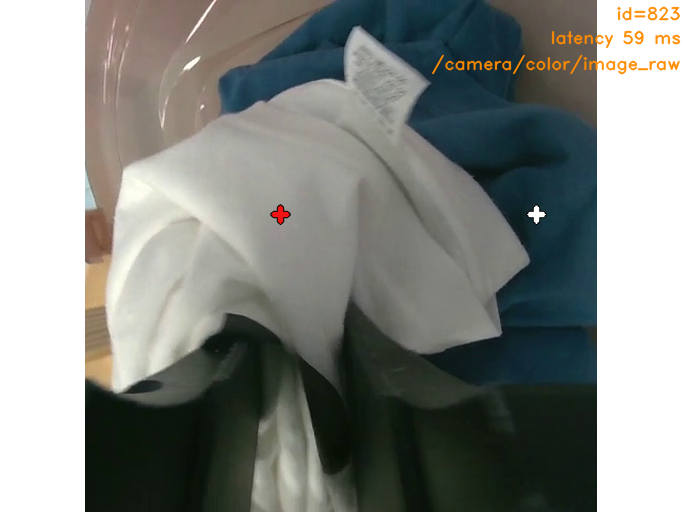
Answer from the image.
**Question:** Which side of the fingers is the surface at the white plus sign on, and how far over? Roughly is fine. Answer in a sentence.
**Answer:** The side offset from the fingertips to the surface at the white plus sign works out to 3 inches right.

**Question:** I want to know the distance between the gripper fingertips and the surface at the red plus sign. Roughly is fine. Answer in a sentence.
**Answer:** The separation between the fingertips and the surface at the red plus sign measures 2 inches.

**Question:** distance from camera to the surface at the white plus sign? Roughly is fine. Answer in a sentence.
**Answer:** Measured from the camera, the surface at the white plus sign is 5 inches away.

